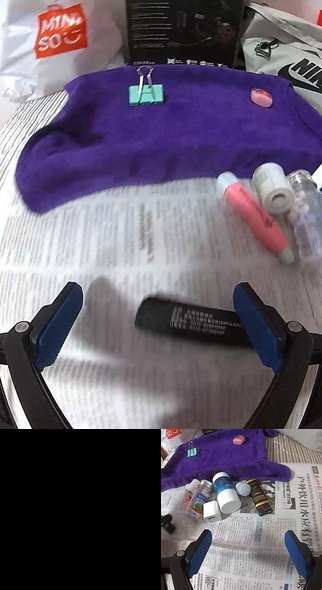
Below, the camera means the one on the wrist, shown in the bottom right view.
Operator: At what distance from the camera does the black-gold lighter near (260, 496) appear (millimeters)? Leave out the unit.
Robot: 185
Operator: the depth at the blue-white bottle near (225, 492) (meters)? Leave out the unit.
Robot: 0.178
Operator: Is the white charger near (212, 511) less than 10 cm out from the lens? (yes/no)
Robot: no
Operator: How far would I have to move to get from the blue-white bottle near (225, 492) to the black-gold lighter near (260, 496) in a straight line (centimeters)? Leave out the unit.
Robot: 5.9
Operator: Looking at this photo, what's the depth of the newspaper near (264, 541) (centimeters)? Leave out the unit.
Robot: 15.7
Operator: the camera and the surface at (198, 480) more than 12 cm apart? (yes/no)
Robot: yes
